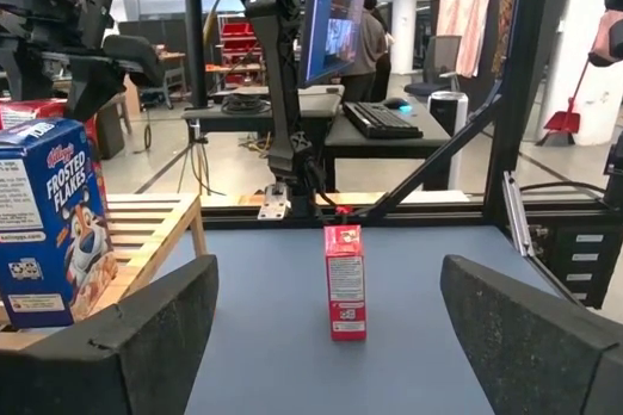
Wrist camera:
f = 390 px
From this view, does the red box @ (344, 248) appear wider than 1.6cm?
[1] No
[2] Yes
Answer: [2]
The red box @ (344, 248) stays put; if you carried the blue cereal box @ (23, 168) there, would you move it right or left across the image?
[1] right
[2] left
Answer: [1]
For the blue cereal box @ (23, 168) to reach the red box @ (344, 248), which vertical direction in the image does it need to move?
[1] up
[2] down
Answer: [2]
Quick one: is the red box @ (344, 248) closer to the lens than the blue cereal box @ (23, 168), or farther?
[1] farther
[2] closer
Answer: [1]
